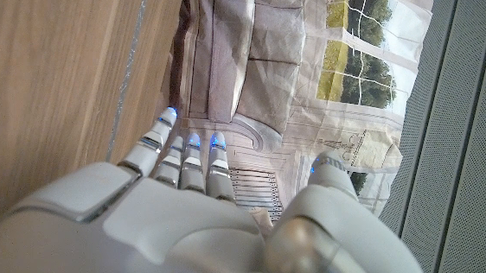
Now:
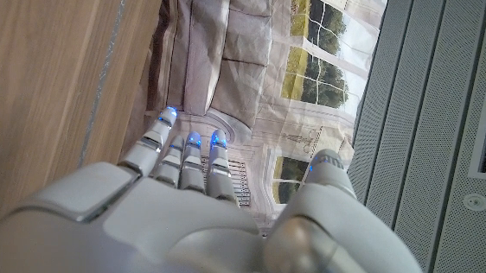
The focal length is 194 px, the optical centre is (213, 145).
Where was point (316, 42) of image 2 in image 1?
[357, 33]
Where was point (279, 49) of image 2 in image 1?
[314, 44]
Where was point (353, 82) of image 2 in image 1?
[401, 77]
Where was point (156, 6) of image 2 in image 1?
[176, 6]
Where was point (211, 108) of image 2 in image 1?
[237, 114]
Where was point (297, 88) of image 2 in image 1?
[335, 87]
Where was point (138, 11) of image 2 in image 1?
[159, 13]
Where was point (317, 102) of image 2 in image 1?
[360, 102]
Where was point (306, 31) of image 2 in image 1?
[345, 21]
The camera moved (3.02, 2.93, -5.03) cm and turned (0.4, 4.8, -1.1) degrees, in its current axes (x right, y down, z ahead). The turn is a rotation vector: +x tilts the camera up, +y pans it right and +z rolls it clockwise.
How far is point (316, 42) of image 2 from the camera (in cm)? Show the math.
Same point in image 1: (357, 33)
Lens distortion: small, but non-square pixels can throw off triangulation
Estimated depth ≈ 65.4 cm
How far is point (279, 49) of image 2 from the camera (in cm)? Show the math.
Same point in image 1: (314, 44)
Lens distortion: small, but non-square pixels can throw off triangulation
Estimated depth ≈ 60.9 cm
